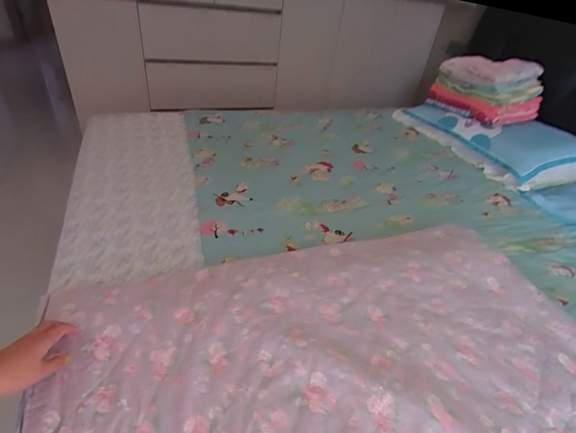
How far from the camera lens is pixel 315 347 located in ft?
1.90

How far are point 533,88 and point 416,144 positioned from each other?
0.54 m

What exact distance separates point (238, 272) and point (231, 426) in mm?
293

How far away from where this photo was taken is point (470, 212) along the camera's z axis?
113.5 cm

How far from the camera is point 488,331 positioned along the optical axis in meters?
0.66

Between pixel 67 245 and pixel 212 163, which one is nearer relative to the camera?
pixel 67 245

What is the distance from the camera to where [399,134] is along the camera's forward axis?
1.55 meters

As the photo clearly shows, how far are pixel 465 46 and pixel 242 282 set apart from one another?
205.1 cm

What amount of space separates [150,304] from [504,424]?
24.00 inches

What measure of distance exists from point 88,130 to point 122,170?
354mm

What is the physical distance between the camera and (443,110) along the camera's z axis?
5.417ft

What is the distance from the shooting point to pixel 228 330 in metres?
0.60

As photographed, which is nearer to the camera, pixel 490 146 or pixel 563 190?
pixel 563 190

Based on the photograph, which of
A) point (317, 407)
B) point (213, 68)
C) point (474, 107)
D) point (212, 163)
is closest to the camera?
point (317, 407)

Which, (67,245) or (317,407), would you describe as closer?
(317,407)

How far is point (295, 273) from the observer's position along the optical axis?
2.351ft

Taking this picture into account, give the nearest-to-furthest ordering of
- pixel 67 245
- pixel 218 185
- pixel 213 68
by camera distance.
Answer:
pixel 67 245
pixel 218 185
pixel 213 68

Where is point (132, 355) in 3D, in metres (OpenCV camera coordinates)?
(-0.251, 0.224, 0.549)

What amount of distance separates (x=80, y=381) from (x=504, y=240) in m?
1.09

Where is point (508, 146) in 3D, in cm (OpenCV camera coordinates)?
(88.6, -28.0, 137.0)

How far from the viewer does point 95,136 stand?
1.24 metres

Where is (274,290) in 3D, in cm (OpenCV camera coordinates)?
(-2.7, 14.7, 67.8)

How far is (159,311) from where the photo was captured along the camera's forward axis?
0.61 meters
